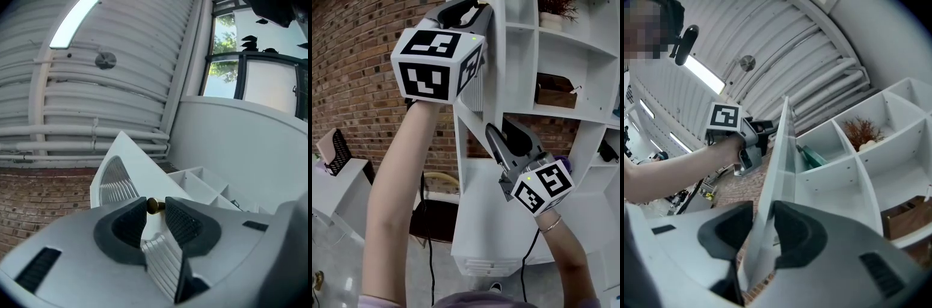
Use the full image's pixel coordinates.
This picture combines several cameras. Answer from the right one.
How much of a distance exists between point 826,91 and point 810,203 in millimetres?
1128

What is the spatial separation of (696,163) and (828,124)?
0.67 m

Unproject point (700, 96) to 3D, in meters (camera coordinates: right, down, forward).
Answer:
(-1.610, -1.282, 1.334)

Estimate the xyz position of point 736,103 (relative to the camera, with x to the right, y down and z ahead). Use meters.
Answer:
(-0.725, -0.927, 1.423)

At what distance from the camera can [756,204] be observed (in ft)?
3.01

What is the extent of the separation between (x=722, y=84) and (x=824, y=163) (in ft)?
4.71

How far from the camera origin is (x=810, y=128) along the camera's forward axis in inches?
46.94

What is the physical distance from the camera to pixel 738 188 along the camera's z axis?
4.818 feet

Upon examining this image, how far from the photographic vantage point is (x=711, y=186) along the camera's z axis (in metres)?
2.20

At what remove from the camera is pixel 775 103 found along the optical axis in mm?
1424

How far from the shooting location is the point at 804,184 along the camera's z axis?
1.552 ft

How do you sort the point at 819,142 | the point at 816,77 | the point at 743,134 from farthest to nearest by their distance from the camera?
the point at 816,77, the point at 819,142, the point at 743,134

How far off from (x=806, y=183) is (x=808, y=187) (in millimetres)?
44

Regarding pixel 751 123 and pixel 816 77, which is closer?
pixel 751 123

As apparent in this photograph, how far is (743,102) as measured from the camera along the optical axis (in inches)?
56.92

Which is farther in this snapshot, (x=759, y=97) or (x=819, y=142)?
(x=759, y=97)

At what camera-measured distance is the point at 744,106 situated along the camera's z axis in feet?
4.91
